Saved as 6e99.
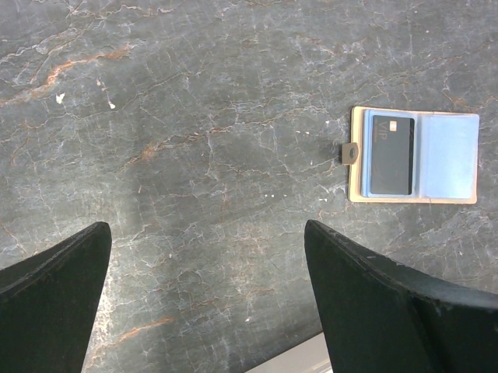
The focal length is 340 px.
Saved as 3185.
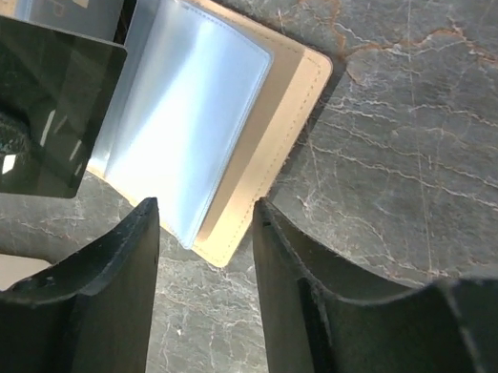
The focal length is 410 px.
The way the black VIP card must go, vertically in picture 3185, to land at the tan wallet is down.
